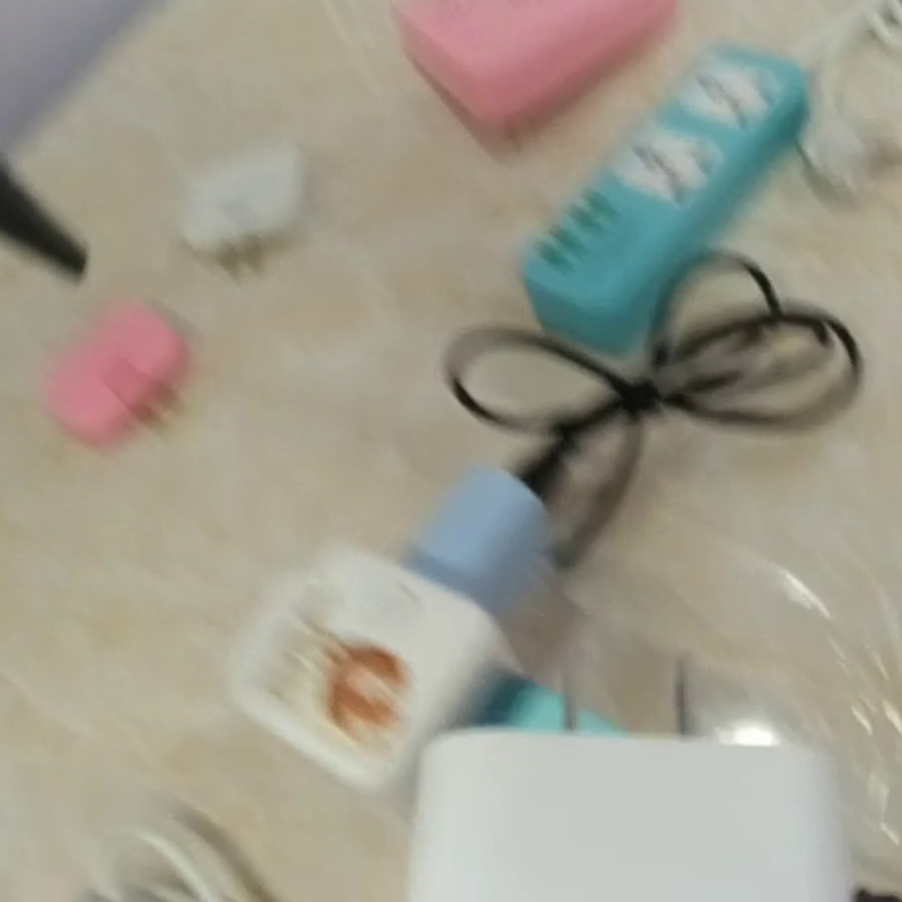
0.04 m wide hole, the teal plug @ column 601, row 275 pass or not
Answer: No.
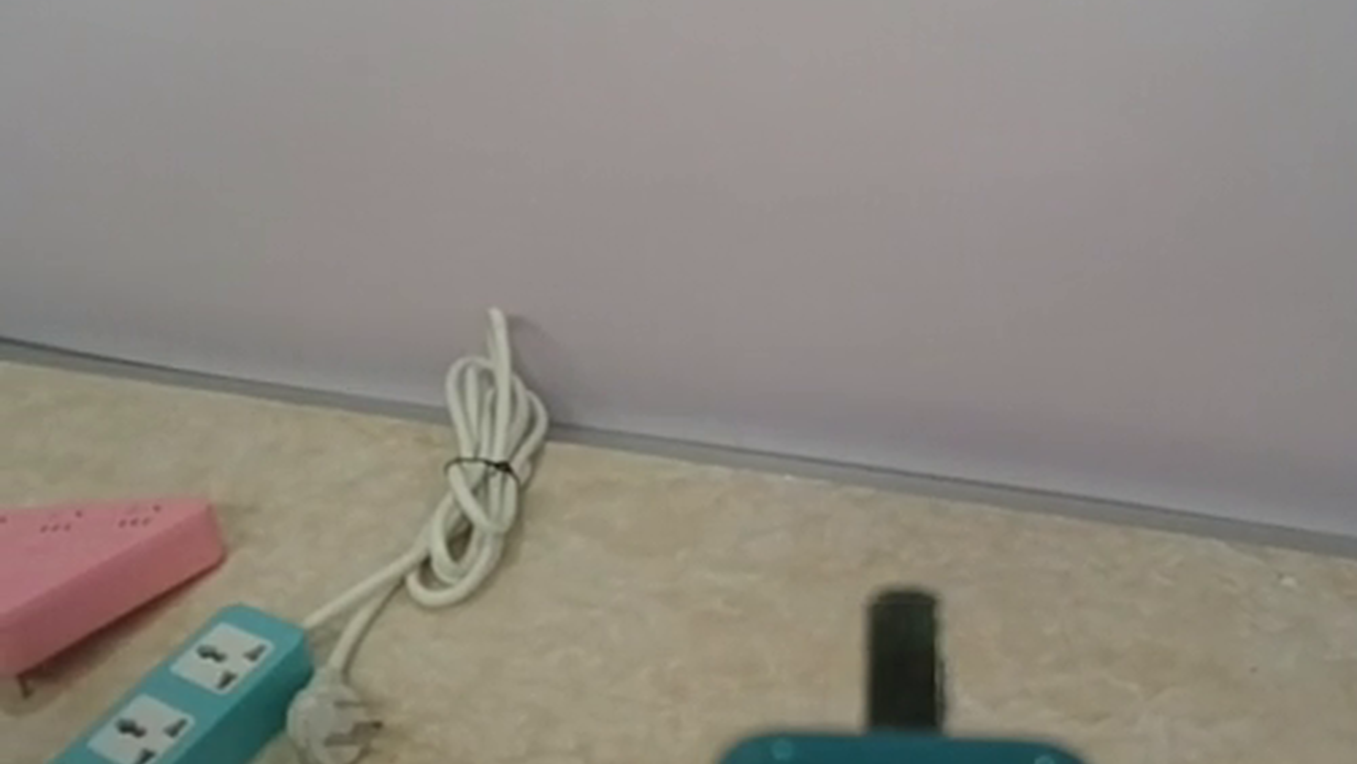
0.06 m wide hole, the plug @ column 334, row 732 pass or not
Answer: Yes.
